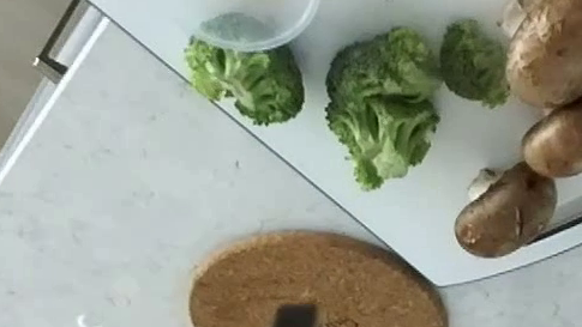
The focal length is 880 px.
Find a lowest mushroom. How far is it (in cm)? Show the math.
Location: (503, 215)
Endpoints: (456, 235), (556, 185)
Apparent span = √((556 - 456)² + (235 - 185)²) = 112 px
Physical span ≈ 5.8 cm
Depth = focal length · physical span / apparent span = 880 · 5.8 / 112 = 45.6 cm
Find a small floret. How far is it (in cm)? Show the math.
Location: (473, 61)
Endpoints: (468, 19), (476, 101)
Apparent span = √((476 - 468)² + (101 - 19)²) = 82 px
Physical span ≈ 3.8 cm
Depth = focal length · physical span / apparent span = 880 · 3.8 / 82 = 40.8 cm
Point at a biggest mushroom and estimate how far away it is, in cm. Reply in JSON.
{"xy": [568, 44], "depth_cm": 36.8}
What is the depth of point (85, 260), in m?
0.596
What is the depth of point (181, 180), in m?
0.529
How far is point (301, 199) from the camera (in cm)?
52.8
